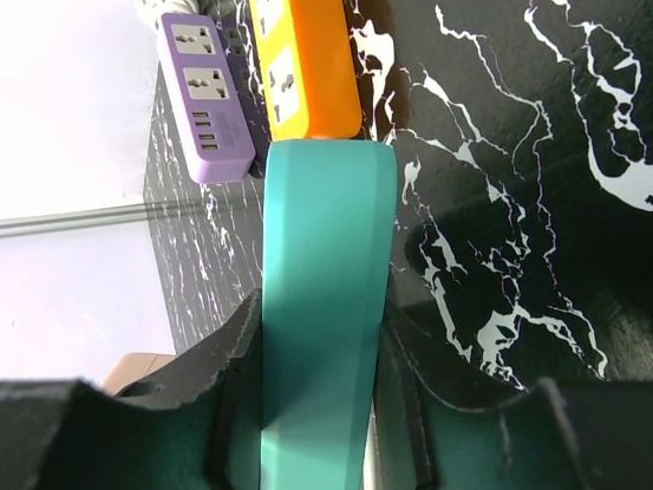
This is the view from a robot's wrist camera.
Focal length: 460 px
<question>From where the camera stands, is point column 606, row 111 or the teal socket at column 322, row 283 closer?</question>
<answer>The teal socket at column 322, row 283</answer>
